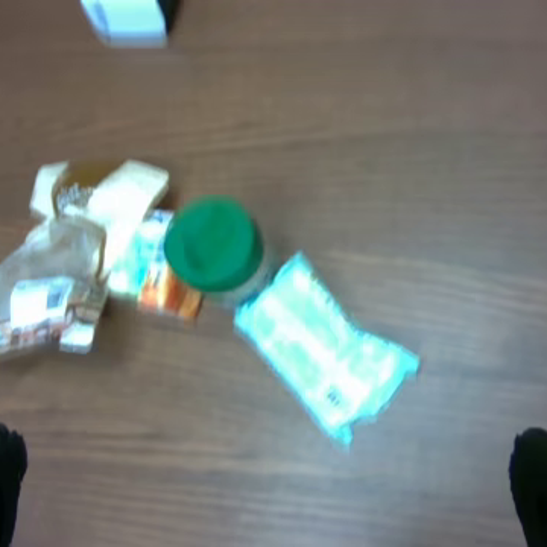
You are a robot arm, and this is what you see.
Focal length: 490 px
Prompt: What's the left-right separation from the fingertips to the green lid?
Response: Left: 0.045 meters

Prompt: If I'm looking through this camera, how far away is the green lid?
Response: About 0.332 meters

